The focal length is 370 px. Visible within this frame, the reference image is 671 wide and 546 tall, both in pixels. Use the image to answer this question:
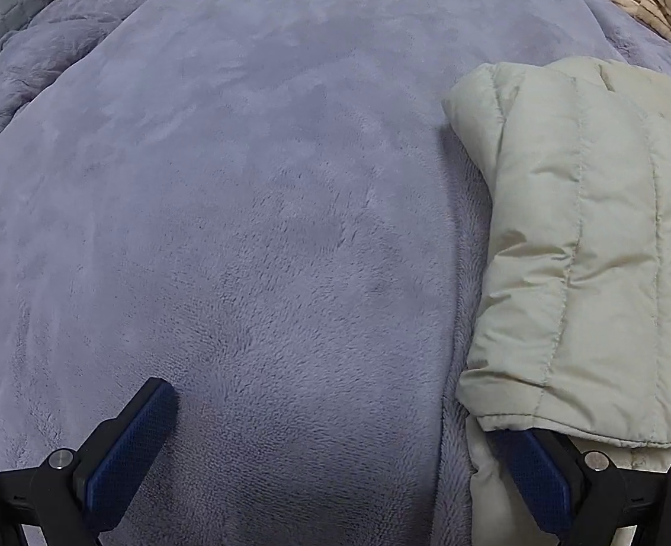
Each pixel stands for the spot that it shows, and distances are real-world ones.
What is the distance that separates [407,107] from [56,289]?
0.21 meters

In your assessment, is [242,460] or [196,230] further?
[196,230]

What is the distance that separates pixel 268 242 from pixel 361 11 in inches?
8.45

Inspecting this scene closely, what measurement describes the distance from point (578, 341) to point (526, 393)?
0.070 feet

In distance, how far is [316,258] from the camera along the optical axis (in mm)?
139

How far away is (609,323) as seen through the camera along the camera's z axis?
0.277ft

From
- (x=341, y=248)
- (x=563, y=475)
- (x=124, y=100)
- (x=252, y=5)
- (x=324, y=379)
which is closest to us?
(x=563, y=475)

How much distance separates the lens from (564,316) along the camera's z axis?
0.09 m

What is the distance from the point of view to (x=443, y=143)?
0.16 meters

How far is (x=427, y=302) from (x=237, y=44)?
23.9cm

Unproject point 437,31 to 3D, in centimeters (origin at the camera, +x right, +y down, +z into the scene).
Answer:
(7.3, -17.0, 21.2)

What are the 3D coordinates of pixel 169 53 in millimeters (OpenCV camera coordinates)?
(-145, -195, 258)

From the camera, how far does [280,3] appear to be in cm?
26.5

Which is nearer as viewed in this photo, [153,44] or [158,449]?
[158,449]

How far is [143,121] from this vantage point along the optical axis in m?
0.21

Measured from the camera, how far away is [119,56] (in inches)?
11.48

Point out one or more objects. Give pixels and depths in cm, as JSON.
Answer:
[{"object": "lilac fleece blanket", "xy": [217, 203], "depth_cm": 15.7}]

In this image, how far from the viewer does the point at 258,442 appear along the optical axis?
10.9cm
